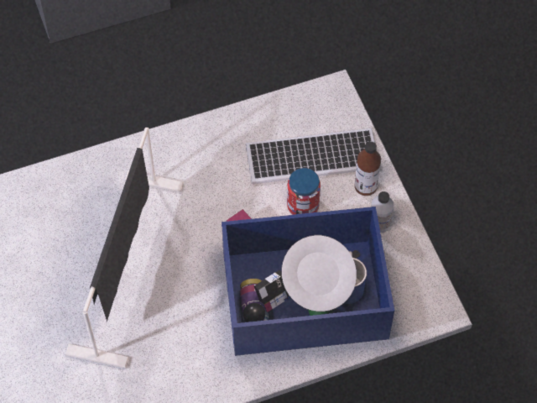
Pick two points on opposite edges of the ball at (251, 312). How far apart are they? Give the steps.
True span ≈ 5.3 cm
Edge pixels: (243, 312), (264, 312)
Apparent span = 264 − 243 = 21 px
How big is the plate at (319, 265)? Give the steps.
True span ≈ 19.1 cm
Edge pixels: (319, 236), (319, 311)
Apparent span = 311 − 236 = 75 px
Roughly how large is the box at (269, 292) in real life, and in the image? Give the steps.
True span ≈ 7.2 cm
Edge pixels: (259, 299), (283, 284)
Apparent span = √((283 − 259)² + (299 − 284)²) = 28 px
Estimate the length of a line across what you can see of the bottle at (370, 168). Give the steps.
True span ≈ 6.0 cm
Edge pixels: (357, 167), (379, 170)
Apparent span = √((379 − 357)² + (170 − 167)²) = 22 px
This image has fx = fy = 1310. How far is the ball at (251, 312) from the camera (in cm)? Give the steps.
Depth = focal length × true span / apparent span = 1310 × 5.3 / 21 = 330.6 cm
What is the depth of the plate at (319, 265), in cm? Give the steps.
Depth = focal length × true span / apparent span = 1310 × 19.1 / 75 = 333.6 cm
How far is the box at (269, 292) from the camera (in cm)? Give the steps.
Depth = focal length × true span / apparent span = 1310 × 7.2 / 28 = 336.9 cm
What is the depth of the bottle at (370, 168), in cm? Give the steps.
Depth = focal length × true span / apparent span = 1310 × 6.0 / 22 = 357.3 cm
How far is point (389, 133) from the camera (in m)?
4.622
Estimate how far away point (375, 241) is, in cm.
337.3
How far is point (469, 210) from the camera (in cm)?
446.3
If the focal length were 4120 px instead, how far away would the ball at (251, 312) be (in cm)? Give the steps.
Depth = focal length × true span / apparent span = 4120 × 5.3 / 21 = 1039.8 cm
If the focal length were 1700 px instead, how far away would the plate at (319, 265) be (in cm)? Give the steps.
Depth = focal length × true span / apparent span = 1700 × 19.1 / 75 = 432.9 cm
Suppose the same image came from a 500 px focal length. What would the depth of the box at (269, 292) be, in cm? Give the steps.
Depth = focal length × true span / apparent span = 500 × 7.2 / 28 = 128.6 cm
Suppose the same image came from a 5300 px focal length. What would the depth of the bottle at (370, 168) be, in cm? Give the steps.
Depth = focal length × true span / apparent span = 5300 × 6.0 / 22 = 1445.5 cm
